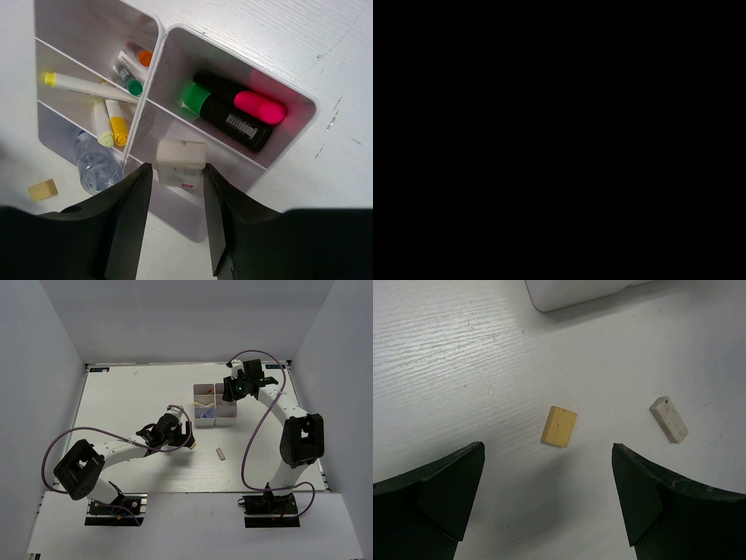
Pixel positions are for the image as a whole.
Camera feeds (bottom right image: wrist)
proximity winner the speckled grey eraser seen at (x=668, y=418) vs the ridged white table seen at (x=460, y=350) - The ridged white table
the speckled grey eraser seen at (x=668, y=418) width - 0.024 m
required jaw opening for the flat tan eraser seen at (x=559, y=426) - 0.023 m
